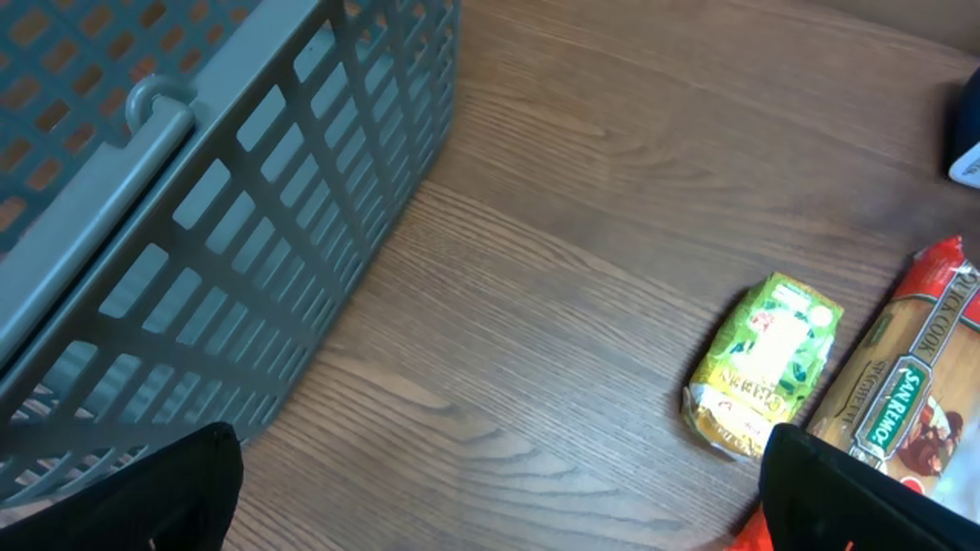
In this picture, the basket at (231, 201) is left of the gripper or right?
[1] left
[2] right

[1] left

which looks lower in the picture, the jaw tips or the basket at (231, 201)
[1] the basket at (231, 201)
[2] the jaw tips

[2] the jaw tips

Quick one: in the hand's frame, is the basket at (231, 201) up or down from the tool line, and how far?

Up 1.2 centimeters.

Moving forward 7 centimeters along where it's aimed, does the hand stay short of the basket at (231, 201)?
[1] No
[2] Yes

[2] Yes

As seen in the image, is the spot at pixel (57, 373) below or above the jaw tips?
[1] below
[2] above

[2] above

